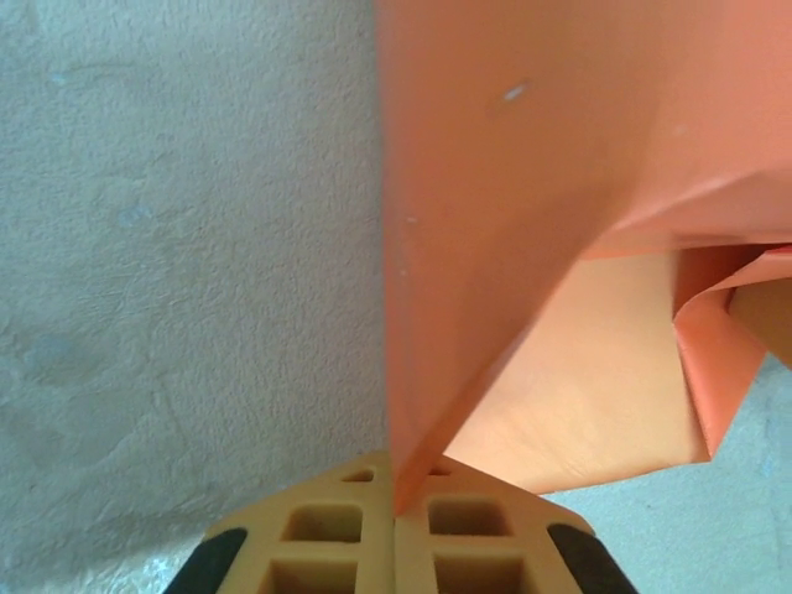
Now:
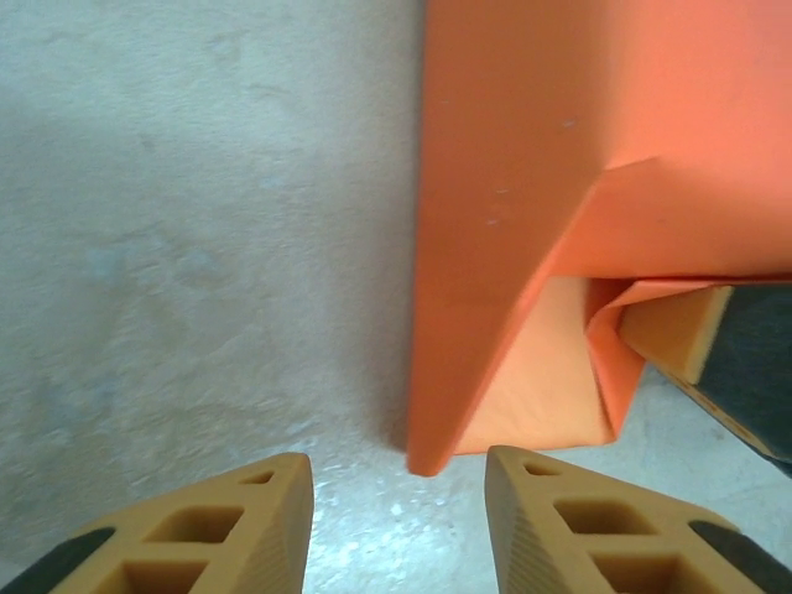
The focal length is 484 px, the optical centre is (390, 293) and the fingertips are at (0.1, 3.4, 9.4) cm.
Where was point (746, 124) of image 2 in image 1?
out of view
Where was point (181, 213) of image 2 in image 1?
[7, 292]
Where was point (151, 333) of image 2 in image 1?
[11, 454]
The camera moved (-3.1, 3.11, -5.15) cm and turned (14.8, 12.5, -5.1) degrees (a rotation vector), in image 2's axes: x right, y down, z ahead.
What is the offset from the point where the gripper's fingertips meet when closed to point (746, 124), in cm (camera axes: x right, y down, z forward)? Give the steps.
In image 1: out of view, so can't triangulate
Estimated depth ≈ 9.7 cm
Right of the camera ≈ 7.3 cm
Down from the camera ≈ -3.5 cm
From the fingertips = (right, down, depth) - fingertips = (7.3, -3.5, 9.7) - (0.1, 3.4, 9.4) = (7.2, -6.9, 0.3) cm
If I closed now, would that point be between the fingertips? no
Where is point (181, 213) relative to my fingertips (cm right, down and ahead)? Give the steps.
In image 1: (7, 292)
Lens distortion: small
With the camera's turn undone = (7, 292) rotated by (-14.8, -12.5, 5.1) degrees = (-224, 386)
Parallax in x = -224 - 181 = -405 px
Pixels from centre = -224 - 390 = -614 px
Depth = (focal length * move right - pixels from centre * move ahead) / parallax = (484 * (-3.1) - (-614) * (-5.15)) / (-405) = (-1500.4 - 3162.1) / (-405) = -4662.5 / (-405) = 11.5 cm
Right of the camera = (x - centre x) * depth / focal length = (181 - 390) * 11.5 / 484 = -5.0 cm
Down from the camera = (y - centre y) * depth / focal length = (213 - 293) * 11.5 / 484 = -1.9 cm
From the fingertips = (right, down, depth) - fingertips = (-5.0, -1.9, 11.5) - (0.1, 3.4, 9.4) = (-5.1, -5.3, 2.1) cm
If I closed now, would that point be between the fingertips? no
